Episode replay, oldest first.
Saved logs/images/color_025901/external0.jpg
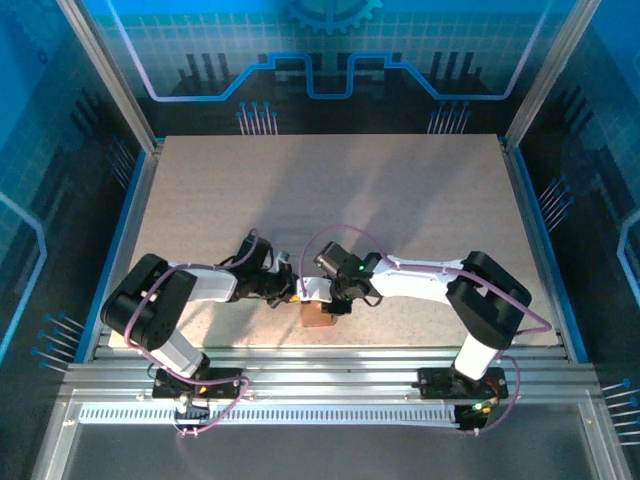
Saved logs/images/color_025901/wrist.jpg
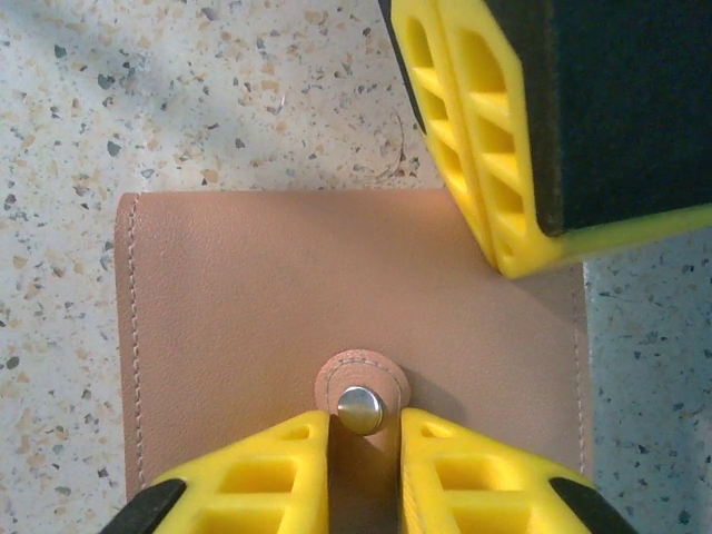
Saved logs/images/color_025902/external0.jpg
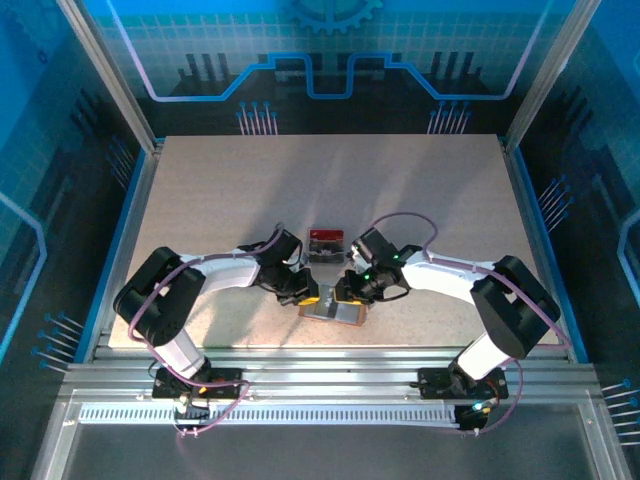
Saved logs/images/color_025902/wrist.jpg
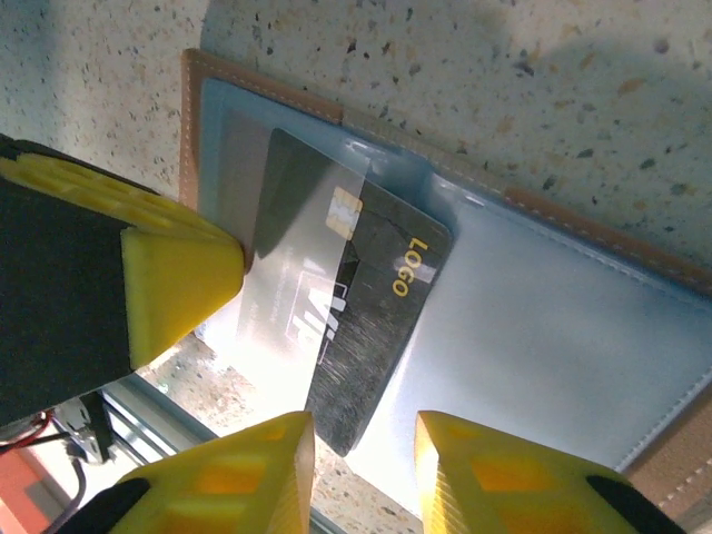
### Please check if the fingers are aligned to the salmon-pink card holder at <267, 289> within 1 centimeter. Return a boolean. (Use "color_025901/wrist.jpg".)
false

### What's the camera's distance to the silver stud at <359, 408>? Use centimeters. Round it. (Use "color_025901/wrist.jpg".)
9 centimeters

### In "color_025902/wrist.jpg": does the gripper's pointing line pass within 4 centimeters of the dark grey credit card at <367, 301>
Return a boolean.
true

